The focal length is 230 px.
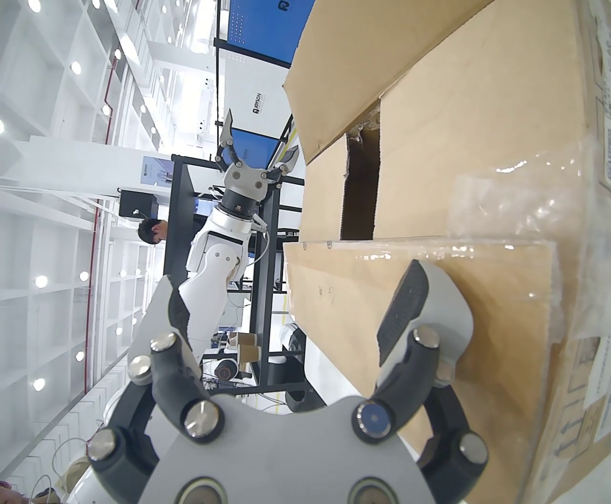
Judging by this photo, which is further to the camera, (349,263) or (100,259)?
(100,259)

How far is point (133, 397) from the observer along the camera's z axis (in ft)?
0.228

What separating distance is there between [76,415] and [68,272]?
222.6cm

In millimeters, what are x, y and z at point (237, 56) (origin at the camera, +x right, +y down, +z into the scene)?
(-599, -1899, 2099)

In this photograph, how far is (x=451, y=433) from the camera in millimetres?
68

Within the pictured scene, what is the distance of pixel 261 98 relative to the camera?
2.599 m

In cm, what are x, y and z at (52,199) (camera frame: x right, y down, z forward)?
(-373.5, -83.2, 325.5)

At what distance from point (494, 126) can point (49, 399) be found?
544.9 centimetres

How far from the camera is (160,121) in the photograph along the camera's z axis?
4711 mm

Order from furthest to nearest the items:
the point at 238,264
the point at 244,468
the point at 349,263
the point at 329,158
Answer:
the point at 238,264
the point at 329,158
the point at 349,263
the point at 244,468

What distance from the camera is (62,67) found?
9.543 feet

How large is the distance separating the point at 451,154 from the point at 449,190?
0.022m

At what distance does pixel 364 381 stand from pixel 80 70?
5600mm

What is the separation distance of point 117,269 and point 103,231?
84.2 centimetres

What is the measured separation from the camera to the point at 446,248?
100mm

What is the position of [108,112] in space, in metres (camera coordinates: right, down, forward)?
(-3.505, -2.593, 3.953)

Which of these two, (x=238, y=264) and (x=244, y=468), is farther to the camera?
(x=238, y=264)

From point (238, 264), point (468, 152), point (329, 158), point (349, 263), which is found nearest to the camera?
point (468, 152)

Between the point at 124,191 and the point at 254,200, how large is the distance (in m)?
3.607

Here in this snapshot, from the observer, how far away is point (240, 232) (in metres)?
0.409

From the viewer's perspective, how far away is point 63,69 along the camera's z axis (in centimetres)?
294.7

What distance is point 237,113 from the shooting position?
283.5cm
